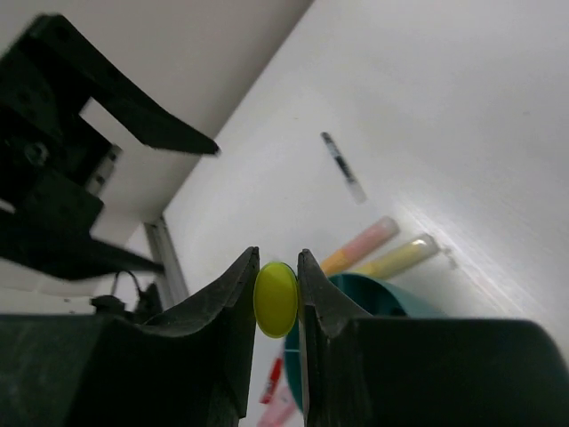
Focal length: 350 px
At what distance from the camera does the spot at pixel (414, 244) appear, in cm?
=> About 40.1 cm
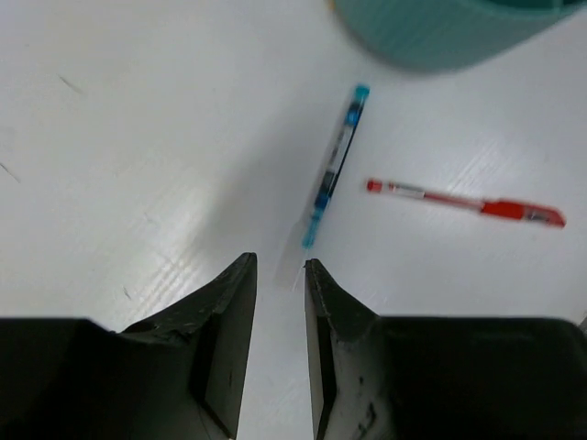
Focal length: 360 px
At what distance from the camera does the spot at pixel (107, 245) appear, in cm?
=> About 22.7 cm
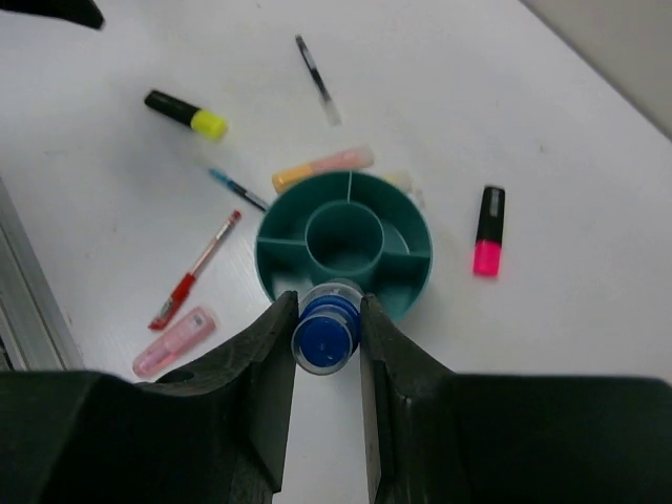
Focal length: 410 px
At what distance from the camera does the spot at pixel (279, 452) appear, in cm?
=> About 10.7 cm
